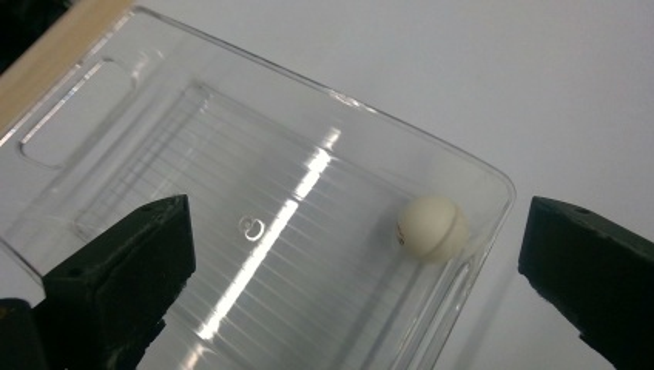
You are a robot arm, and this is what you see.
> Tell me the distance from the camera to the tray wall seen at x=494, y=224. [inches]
roughly 8.5 inches
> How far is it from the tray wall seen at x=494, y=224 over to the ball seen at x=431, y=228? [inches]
roughly 2.5 inches
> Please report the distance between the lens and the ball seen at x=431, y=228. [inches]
roughly 7.1 inches
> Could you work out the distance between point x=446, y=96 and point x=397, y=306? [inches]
roughly 6.3 inches
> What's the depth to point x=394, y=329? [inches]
roughly 8.1 inches
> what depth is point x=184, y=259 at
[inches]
roughly 3.1 inches
